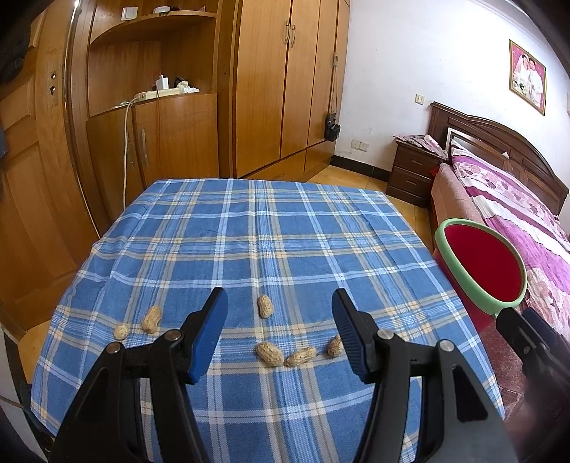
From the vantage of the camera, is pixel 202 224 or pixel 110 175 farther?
pixel 110 175

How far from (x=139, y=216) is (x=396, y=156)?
1885mm

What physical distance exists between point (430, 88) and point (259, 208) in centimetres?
217.8

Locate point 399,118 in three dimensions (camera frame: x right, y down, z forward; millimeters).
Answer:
(1145, -1135, 1681)

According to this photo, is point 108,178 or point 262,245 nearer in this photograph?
point 262,245

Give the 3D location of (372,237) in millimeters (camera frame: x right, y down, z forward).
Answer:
(151, 2, 345)

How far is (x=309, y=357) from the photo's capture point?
0.576 ft

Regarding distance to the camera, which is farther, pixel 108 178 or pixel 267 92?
pixel 267 92

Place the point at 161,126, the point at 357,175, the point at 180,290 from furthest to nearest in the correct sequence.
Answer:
1. the point at 357,175
2. the point at 161,126
3. the point at 180,290

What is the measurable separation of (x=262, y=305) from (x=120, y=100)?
1125 mm

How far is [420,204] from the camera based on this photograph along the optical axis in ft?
5.531

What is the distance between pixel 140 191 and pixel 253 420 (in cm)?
89.1

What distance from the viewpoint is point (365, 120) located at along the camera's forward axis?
1.868 meters

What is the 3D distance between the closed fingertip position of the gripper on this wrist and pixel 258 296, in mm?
115

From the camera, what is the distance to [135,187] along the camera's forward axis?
72.5cm

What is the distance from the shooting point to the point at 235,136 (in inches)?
33.41

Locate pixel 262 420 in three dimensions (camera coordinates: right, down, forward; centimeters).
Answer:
(-1.6, 15.1, 13.1)

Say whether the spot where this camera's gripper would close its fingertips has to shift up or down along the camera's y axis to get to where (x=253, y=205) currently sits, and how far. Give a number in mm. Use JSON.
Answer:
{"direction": "up", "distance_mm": 89}

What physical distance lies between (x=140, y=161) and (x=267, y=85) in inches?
26.03

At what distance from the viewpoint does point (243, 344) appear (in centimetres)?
18.9

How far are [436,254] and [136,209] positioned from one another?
559 millimetres

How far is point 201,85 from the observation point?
2.387 ft

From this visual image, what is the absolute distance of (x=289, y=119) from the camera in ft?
3.802

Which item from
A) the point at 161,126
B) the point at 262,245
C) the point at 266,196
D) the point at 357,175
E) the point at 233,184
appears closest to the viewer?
the point at 262,245

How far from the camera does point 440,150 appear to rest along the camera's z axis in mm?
1445

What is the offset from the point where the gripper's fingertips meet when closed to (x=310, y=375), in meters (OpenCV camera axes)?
(0.026, 0.092, 0.037)

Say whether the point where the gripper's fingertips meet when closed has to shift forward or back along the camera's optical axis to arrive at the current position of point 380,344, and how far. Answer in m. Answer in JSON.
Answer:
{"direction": "back", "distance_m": 0.062}
